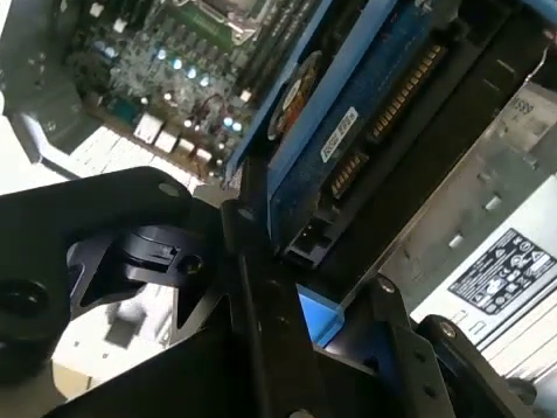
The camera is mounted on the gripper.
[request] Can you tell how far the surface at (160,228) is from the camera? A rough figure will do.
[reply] Estimated at 0.10 m.
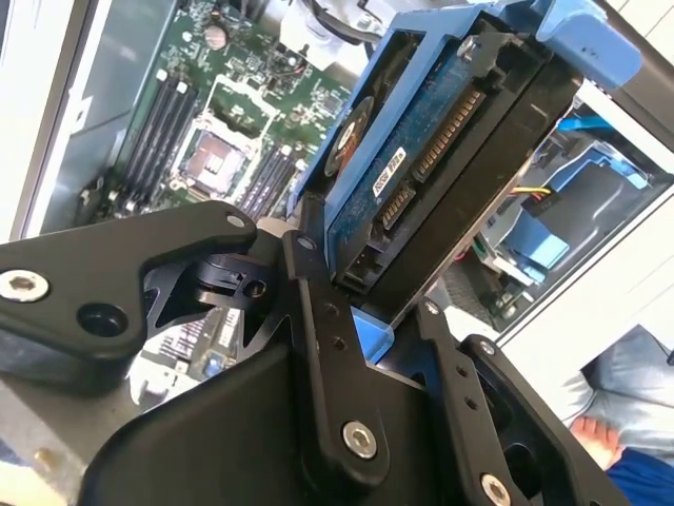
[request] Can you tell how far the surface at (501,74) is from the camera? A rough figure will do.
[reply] Estimated at 0.09 m.
